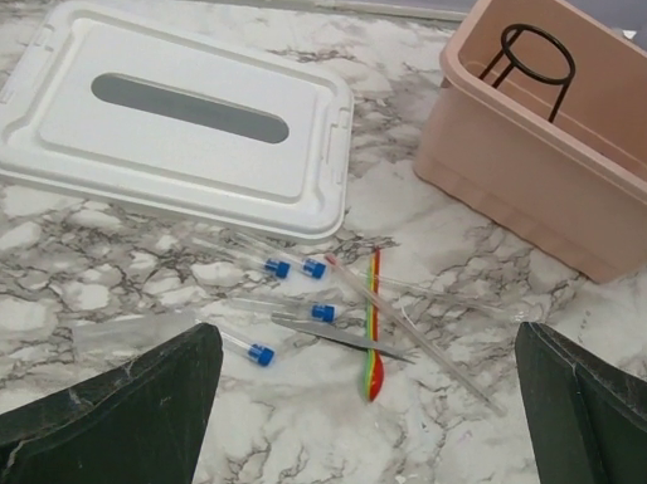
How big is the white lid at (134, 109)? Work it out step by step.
Physical size ~ 28.9 cm
Edge pixels: (10, 80), (347, 160)
Size in the image = sqrt((347 - 10)**2 + (160 - 80)**2) = 346 px
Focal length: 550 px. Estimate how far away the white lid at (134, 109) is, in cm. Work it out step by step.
Depth = focal length * physical size / size in the image = 550 * 28.9 / 346 = 45.9 cm
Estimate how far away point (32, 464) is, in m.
0.069
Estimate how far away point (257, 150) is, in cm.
49.3
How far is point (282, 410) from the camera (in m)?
0.400
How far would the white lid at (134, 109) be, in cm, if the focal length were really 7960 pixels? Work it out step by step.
Depth = focal length * physical size / size in the image = 7960 * 28.9 / 346 = 664.9 cm
